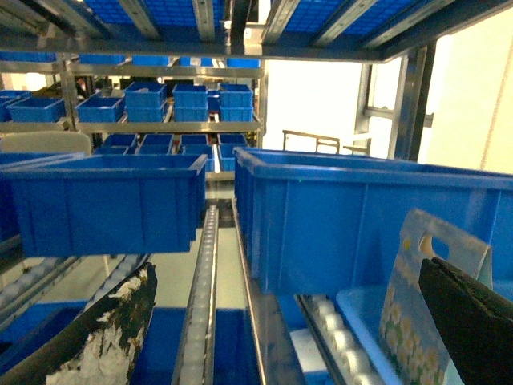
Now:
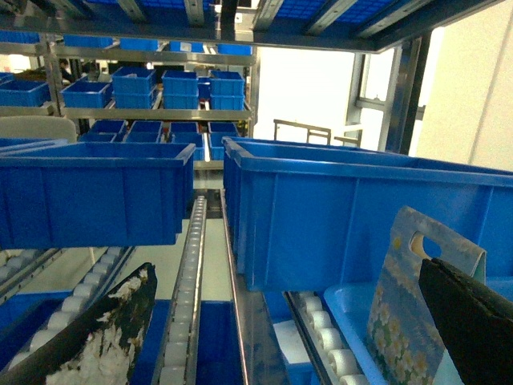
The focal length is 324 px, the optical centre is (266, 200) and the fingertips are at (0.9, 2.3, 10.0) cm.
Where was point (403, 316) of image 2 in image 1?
[414, 315]
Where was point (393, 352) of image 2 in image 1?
[406, 350]
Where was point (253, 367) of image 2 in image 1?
[268, 366]
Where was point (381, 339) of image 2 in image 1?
[393, 338]
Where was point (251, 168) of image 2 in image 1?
[263, 176]
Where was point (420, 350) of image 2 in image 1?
[431, 346]
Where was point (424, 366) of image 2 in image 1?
[435, 361]
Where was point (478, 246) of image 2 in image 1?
[485, 243]
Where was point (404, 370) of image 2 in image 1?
[416, 366]
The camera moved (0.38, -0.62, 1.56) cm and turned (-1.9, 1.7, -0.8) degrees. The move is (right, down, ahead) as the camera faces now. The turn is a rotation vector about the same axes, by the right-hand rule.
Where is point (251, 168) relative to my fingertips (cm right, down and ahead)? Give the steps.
In image 1: (263, 176)
Lens distortion: small
With the camera's turn undone = (263, 176) rotated by (1.9, -1.7, 0.8) degrees = (254, 165)
Parallax in x = 254 - 251 = 3 px, too small to triangulate
Depth ≈ 36.2 cm
Right of the camera = (x - centre x) · depth / focal length = (251 - 266) · 36.2 / 324 = -1.7 cm
Down from the camera = (y - centre y) · depth / focal length = (168 - 200) · 36.2 / 324 = -3.6 cm
Offset = (right, down, depth) - fingertips = (-1.7, -3.6, 36.2) - (0.9, 2.3, 10.0) = (-2.6, -5.9, 26.2) cm
Between the fingers? no
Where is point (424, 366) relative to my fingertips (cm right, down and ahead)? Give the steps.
In image 1: (435, 361)
Lens distortion: small
With the camera's turn undone = (435, 361) rotated by (1.9, -1.7, 0.8) degrees = (418, 348)
Parallax in y = 348 - 366 = -18 px
Pixels from centre = 348 - 200 = 148 px
Depth = (focal length · move down - pixels from centre · move ahead) / parallax = (324 · (-0.62) - 148 · 1.56) / (-18) = (-200.88 - 230.88) / (-18) = -431.76 / (-18) = 24.0 cm
Right of the camera = (x - centre x) · depth / focal length = (424 - 266) · 24.0 / 324 = 11.7 cm
Down from the camera = (y - centre y) · depth / focal length = (366 - 200) · 24.0 / 324 = 12.3 cm
Offset = (right, down, depth) - fingertips = (11.7, 12.3, 24.0) - (0.9, 2.3, 10.0) = (10.8, 10.0, 14.0) cm
Between the fingers? no
